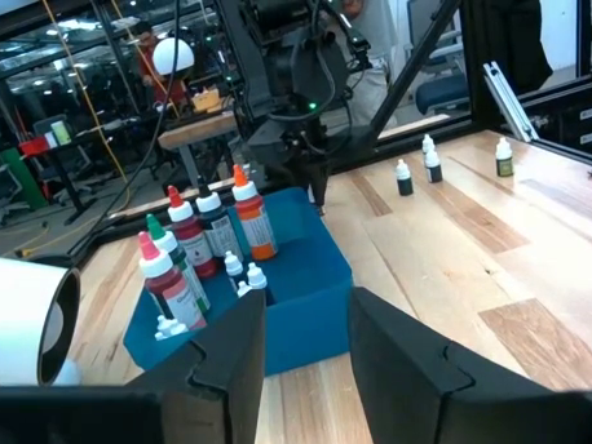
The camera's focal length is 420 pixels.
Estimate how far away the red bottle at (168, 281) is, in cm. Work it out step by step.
Actual size ≈ 3.1 cm
Opposite edges: (151, 292), (181, 274)
Apparent size = √((181 − 151)² + (292 − 274)²) = 35 px
Distance = focal length × actual size ÷ apparent size = 420 × 3.1 ÷ 35 = 37.2 cm
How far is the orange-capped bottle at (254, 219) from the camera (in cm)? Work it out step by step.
Actual size ≈ 11.9 cm
Opposite edges: (235, 165), (268, 258)
Apparent size = √((268 − 235)² + (258 − 165)²) = 99 px
Distance = focal length × actual size ÷ apparent size = 420 × 11.9 ÷ 99 = 50.5 cm
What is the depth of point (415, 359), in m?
0.067
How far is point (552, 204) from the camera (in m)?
0.447
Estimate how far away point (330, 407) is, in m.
0.299
